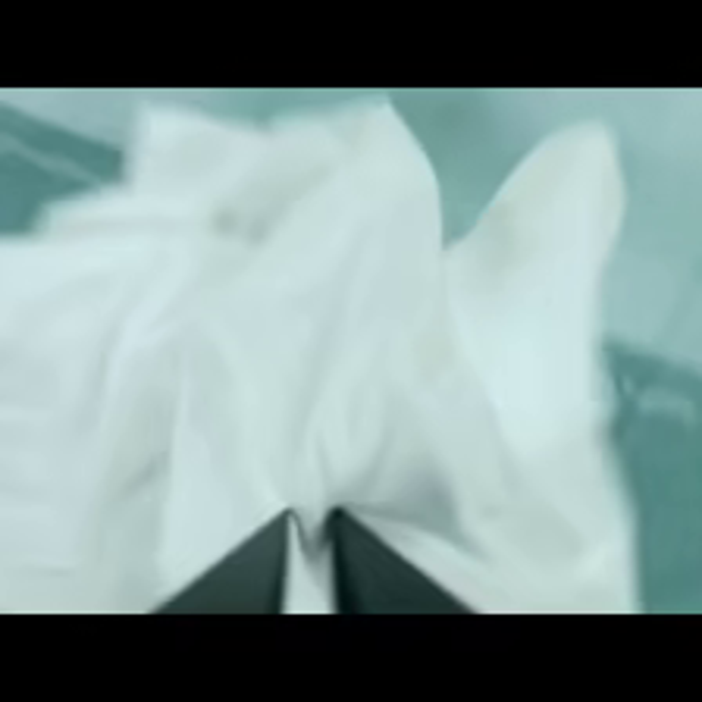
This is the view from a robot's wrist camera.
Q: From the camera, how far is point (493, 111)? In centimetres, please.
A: 32.4 cm
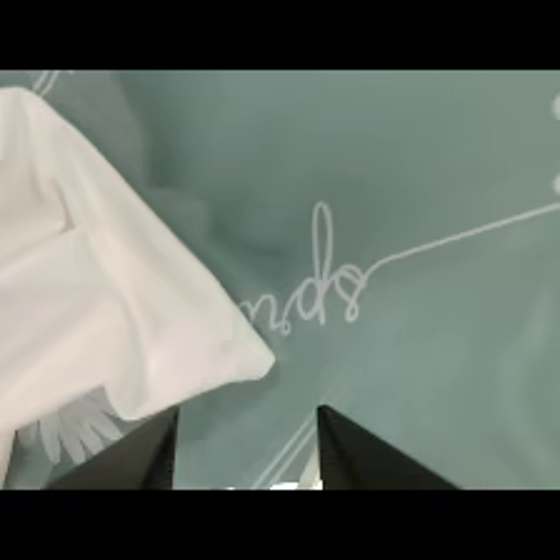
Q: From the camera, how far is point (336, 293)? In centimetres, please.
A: 22.7 cm
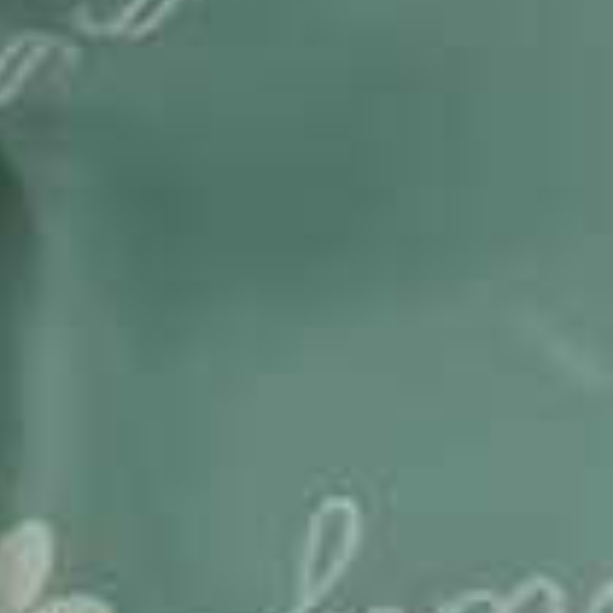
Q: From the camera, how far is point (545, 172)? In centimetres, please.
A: 21.6 cm
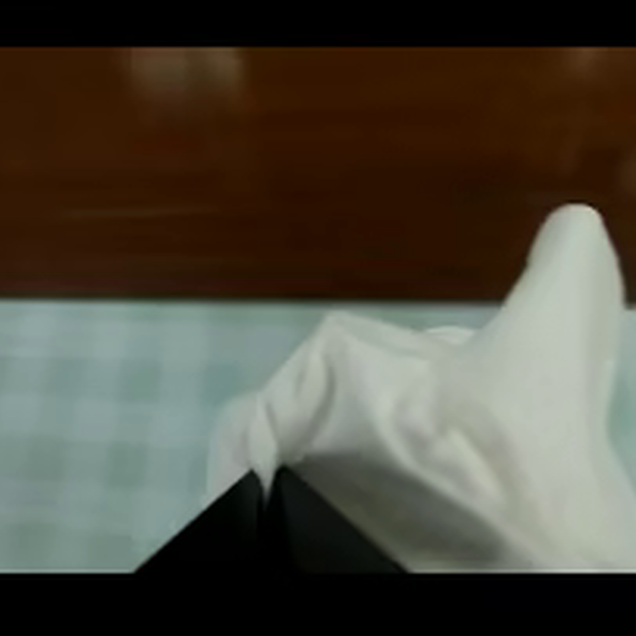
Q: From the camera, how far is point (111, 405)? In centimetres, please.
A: 64.1 cm
